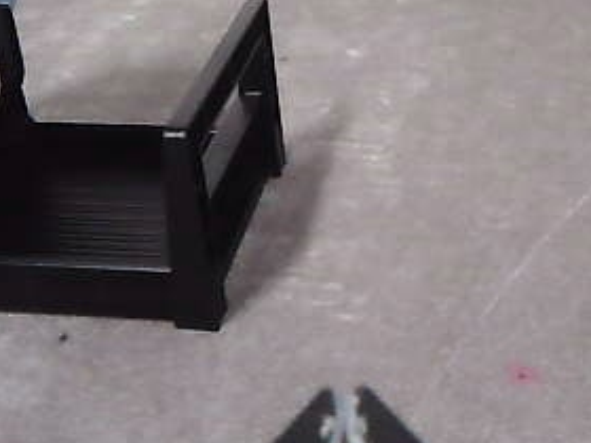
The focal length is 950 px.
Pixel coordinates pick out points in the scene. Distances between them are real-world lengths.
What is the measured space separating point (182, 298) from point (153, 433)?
0.053 m

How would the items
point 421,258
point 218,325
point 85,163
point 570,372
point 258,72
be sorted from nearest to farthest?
point 570,372, point 218,325, point 421,258, point 258,72, point 85,163

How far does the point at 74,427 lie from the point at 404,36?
317 millimetres

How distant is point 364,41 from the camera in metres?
0.535

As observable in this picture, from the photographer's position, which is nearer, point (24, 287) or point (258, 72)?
point (24, 287)

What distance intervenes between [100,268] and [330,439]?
0.788ft

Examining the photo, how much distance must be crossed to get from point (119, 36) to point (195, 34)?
45 millimetres

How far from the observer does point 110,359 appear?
1.073 ft

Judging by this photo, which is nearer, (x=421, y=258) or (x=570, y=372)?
(x=570, y=372)

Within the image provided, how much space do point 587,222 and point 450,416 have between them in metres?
0.119

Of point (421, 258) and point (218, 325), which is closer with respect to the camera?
point (218, 325)

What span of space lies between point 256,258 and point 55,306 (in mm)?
76

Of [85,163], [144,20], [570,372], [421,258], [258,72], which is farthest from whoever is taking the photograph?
[144,20]

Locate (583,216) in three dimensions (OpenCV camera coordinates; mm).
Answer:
(115, -2, 373)

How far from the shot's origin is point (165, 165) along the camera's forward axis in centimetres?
30.2

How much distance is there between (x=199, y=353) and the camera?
32.6 cm

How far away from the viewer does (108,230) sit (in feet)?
1.269

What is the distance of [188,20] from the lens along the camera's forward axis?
582mm

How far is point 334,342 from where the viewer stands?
0.324 m

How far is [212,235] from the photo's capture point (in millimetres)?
326

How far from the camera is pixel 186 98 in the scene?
0.314 meters

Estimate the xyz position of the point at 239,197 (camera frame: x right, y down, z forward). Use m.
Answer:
(-0.022, -0.010, 0.377)

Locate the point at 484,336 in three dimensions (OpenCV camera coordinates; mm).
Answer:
(64, 39, 320)
